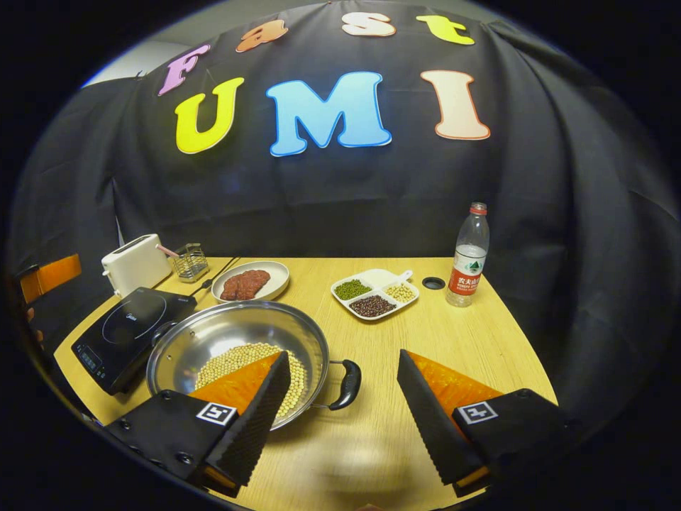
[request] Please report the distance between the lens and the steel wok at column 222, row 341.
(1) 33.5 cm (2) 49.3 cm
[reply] (1)
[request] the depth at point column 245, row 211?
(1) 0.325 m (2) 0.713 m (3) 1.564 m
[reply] (2)
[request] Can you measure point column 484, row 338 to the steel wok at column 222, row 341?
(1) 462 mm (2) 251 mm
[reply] (1)
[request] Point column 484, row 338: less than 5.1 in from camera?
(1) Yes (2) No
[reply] (2)
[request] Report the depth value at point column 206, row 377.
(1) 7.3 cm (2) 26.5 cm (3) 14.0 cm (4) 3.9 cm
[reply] (2)
